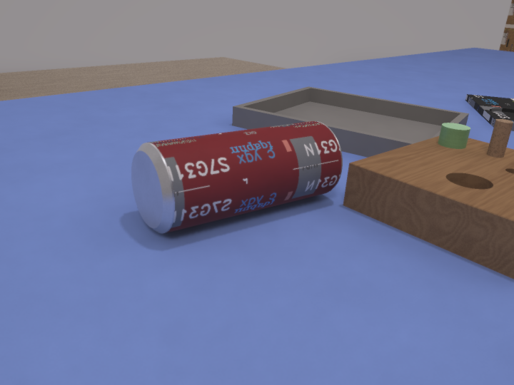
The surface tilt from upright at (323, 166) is 11 degrees.
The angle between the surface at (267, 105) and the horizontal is 90 degrees.
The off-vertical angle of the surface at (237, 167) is 31 degrees.
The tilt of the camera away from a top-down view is 67 degrees.
